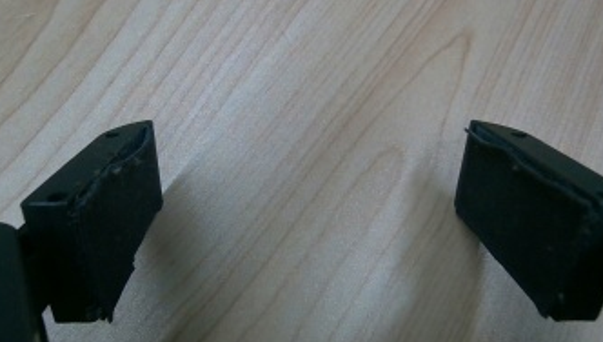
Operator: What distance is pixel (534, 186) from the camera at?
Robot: 7.1 cm
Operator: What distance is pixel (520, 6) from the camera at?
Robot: 13.3 cm
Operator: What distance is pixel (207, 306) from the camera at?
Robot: 9.3 cm
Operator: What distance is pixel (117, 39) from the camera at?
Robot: 12.0 cm
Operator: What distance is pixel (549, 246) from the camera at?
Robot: 7.0 cm
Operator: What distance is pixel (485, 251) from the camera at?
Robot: 10.2 cm
